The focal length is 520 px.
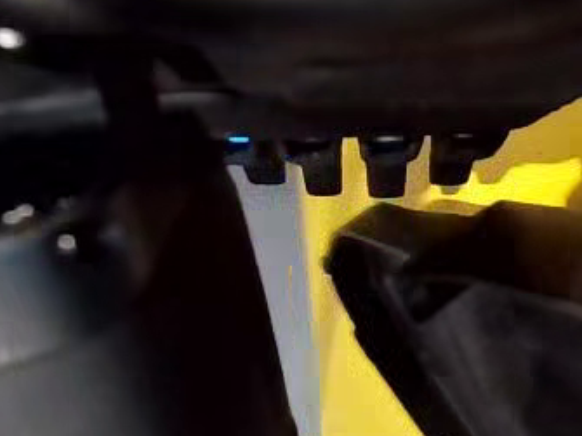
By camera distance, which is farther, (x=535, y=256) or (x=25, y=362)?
(x=535, y=256)

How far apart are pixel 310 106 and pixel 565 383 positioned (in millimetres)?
72

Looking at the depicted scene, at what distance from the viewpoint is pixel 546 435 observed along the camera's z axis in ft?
0.332

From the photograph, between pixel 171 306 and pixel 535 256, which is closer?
pixel 171 306

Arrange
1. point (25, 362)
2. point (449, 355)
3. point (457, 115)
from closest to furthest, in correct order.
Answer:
point (25, 362), point (457, 115), point (449, 355)

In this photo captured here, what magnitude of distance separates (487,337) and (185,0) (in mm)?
89

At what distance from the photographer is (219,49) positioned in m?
0.064

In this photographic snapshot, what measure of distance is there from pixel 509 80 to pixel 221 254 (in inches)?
1.77

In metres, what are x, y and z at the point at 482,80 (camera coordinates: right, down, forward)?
(0.025, -0.018, 0.071)

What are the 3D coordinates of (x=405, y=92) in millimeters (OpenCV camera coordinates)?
(16, -17, 73)

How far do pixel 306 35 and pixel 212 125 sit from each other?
25 mm

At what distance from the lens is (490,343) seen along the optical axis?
0.360 feet

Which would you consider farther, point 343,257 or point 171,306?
point 343,257

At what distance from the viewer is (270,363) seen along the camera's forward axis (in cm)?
7.9

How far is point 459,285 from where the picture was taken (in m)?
0.114

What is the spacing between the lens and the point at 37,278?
0.172ft

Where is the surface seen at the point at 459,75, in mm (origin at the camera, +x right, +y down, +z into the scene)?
(22, -18, 69)

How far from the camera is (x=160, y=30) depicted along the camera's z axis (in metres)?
0.062

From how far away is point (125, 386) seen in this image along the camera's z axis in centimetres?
5.8

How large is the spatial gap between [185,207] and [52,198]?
0.55 inches

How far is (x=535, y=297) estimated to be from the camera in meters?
0.104

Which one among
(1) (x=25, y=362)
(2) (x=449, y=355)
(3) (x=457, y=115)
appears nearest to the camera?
(1) (x=25, y=362)
